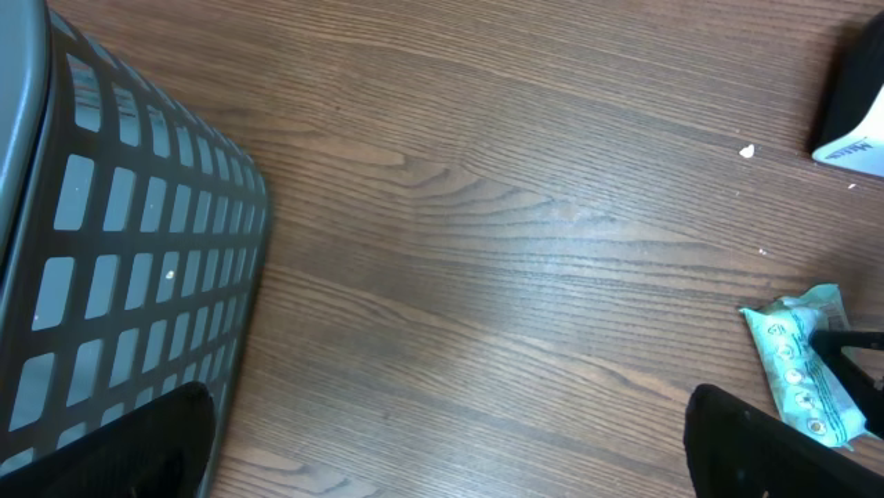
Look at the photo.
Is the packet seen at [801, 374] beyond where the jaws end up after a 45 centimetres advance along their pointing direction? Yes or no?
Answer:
No
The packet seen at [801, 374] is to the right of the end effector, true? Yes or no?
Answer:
Yes
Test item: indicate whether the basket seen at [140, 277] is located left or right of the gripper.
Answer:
Confirmed: left.
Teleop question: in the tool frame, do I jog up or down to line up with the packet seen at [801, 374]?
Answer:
For pointing at the packet seen at [801, 374], the required vertical shift in the gripper's own frame is down.
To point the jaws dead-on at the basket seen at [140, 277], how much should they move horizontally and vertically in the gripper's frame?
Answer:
You'd move 151 millimetres to the left and 37 millimetres down.
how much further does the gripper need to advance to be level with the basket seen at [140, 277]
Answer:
Close to 122 millimetres.
